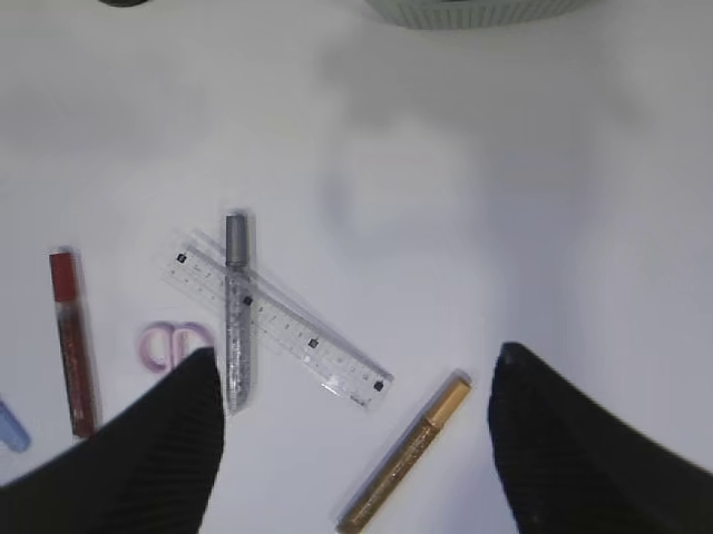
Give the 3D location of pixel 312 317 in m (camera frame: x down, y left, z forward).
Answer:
(0.047, 0.031, 0.360)

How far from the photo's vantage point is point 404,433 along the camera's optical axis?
353 mm

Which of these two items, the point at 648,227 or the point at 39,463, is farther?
the point at 39,463

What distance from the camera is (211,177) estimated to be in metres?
0.364

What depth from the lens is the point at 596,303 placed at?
327 mm

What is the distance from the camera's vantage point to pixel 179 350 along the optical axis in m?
0.373

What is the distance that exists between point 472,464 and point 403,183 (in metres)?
0.183

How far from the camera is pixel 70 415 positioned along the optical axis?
383 mm

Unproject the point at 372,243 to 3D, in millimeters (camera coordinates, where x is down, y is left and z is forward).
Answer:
(-2, -9, 348)

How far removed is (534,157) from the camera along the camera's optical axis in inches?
12.85

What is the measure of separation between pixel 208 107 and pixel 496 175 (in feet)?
0.624

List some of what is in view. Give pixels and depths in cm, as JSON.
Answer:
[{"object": "ruler", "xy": [280, 317], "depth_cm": 35.3}]

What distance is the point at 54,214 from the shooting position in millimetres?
386

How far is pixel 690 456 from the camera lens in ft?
1.063

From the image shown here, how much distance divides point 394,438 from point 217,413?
26.2cm

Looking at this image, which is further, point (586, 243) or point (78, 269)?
point (78, 269)

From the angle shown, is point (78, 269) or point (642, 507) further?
point (78, 269)

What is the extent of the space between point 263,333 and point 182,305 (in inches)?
2.44
